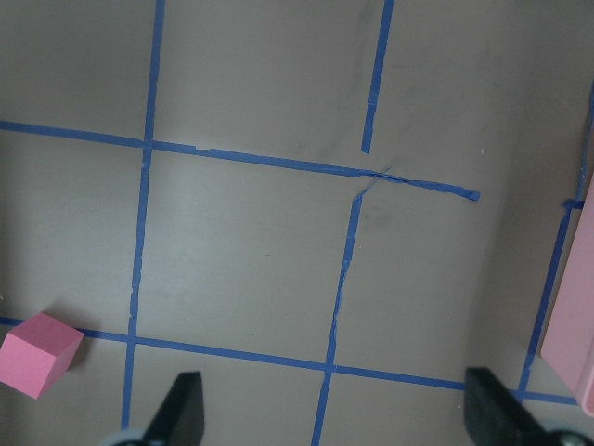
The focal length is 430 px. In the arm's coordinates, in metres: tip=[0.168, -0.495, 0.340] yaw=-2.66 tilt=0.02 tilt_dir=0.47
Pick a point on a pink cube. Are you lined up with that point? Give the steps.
Pink cube: pixel (38, 350)
Where the gripper would land: (317, 244)
Gap right in the image ≈ -0.301 m
Gap up in the image ≈ -0.103 m
Image right, in the arm's axes = (cos(yaw), sin(yaw)) = (cos(-2.66), sin(-2.66)) = (-0.886, -0.463)
Image up, in the arm's axes = (-sin(yaw), cos(yaw)) = (0.463, -0.886)
Move = gap right · image right + gap up · image up = -0.301 · (-0.886, -0.463) + (-0.103) · (0.463, -0.886) = (0.219, 0.231) m
Target = tip + move = (0.168, -0.495) + (0.219, 0.231) = (0.387, -0.264) m
Length of the move = √(0.219² + 0.231²) = 0.318 m
Lined up (within 0.02 m)? 0.318 ≥ 0.02, so no
